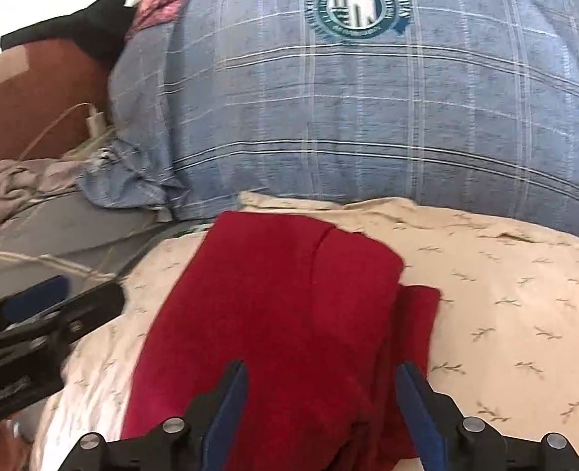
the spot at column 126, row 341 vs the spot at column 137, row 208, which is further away The spot at column 137, row 208
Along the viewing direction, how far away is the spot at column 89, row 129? Approximately 566 mm
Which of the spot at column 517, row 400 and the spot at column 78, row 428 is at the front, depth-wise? The spot at column 517, row 400
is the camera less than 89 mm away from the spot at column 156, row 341 Nope
